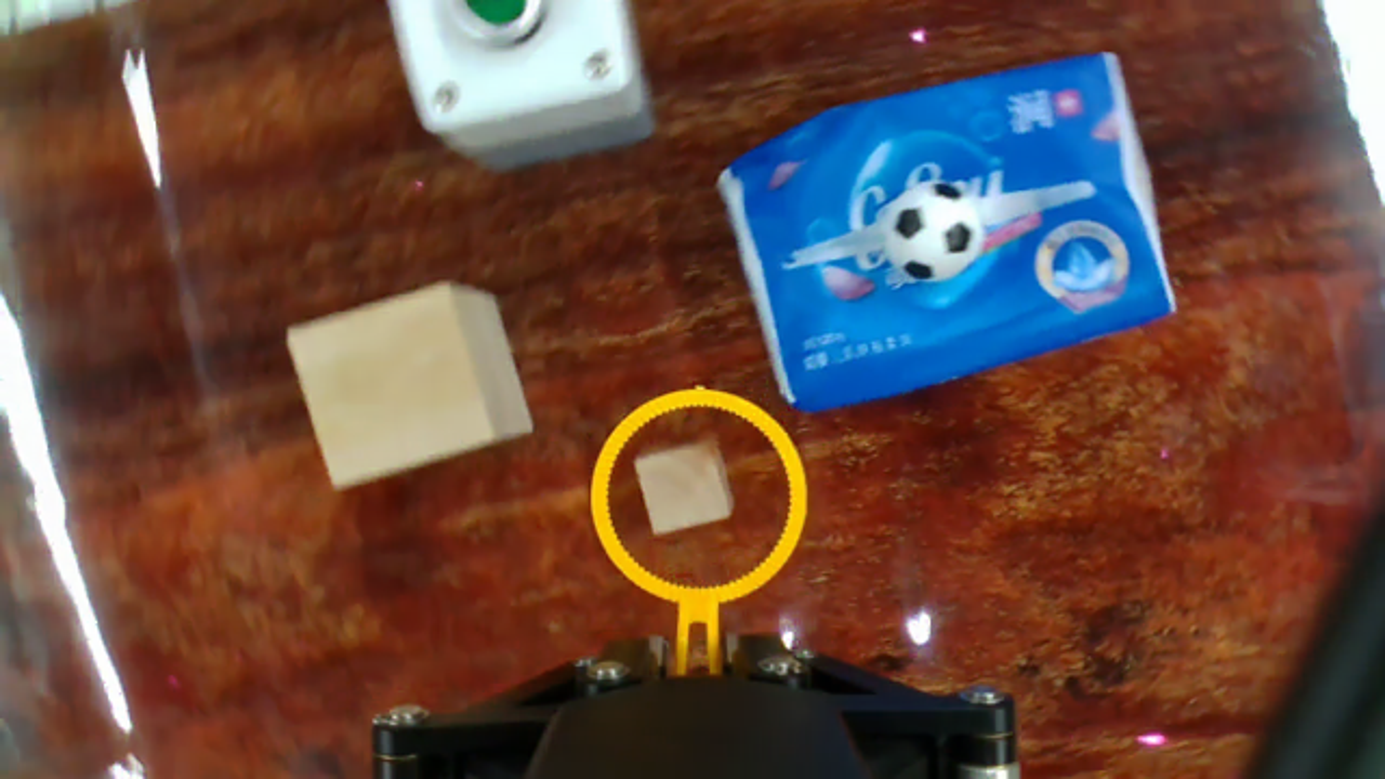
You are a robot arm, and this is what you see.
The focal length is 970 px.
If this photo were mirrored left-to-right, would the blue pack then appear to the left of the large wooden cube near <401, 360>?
yes
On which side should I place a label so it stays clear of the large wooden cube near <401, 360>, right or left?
right
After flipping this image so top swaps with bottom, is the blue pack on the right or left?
right
